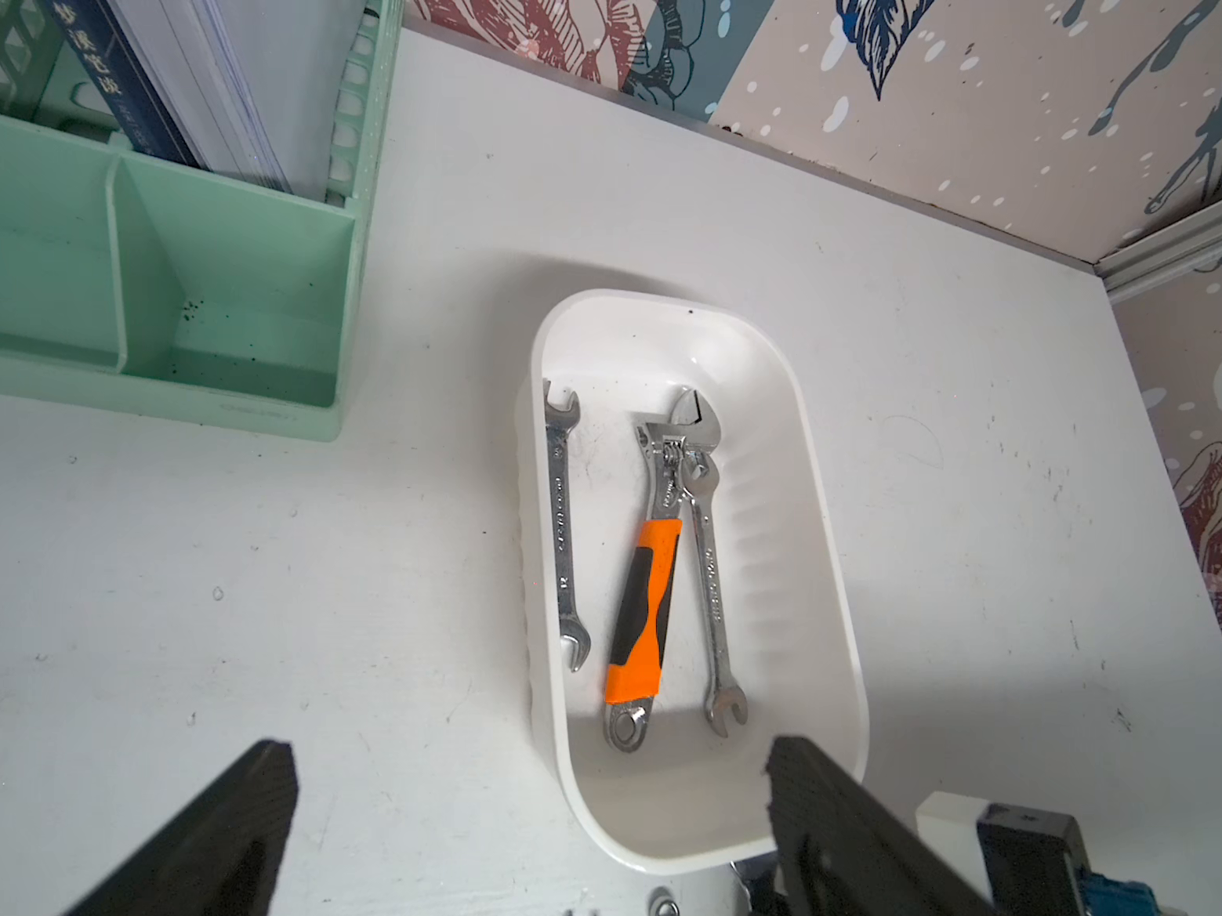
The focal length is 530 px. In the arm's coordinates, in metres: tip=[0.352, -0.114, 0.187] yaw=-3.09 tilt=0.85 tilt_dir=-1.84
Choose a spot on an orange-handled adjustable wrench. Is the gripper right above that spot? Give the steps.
Orange-handled adjustable wrench: at (642, 603)
Where the gripper would land: (406, 692)
Error right in the image ≈ 0.123 m
Error up in the image ≈ 0.041 m
Image right, in the arm's axes = (cos(yaw), sin(yaw)) = (cos(-3.09), sin(-3.09)) = (-0.999, -0.052)
Image up, in the arm's axes = (-sin(yaw), cos(yaw)) = (0.052, -0.999)
Move = error right * image right + error up * image up = 0.123 * (-0.999, -0.052) + 0.041 * (0.052, -0.999) = (-0.121, -0.047) m
Goal = tip + move = (0.352, -0.114) + (-0.121, -0.047) = (0.231, -0.161) m
Distance to move = sqrt((-0.121)^2 + (-0.047)^2) = 0.130 m
Lined up (within 0.02 m)? 0.130 >= 0.02, so no
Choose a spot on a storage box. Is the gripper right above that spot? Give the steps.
Storage box: at (782, 581)
Where the gripper would land: (406, 692)
Error right in the image ≈ 0.198 m
Error up in the image ≈ 0.052 m
Image right, in the arm's axes = (cos(yaw), sin(yaw)) = (cos(-3.09), sin(-3.09)) = (-0.999, -0.052)
Image up, in the arm's axes = (-sin(yaw), cos(yaw)) = (0.052, -0.999)
Move = error right * image right + error up * image up = 0.198 * (-0.999, -0.052) + 0.052 * (0.052, -0.999) = (-0.195, -0.062) m
Goal = tip + move = (0.352, -0.114) + (-0.195, -0.062) = (0.157, -0.176) m
Distance to move = sqrt((-0.195)^2 + (-0.062)^2) = 0.205 m
Lined up (within 0.02 m)? 0.205 >= 0.02, so no
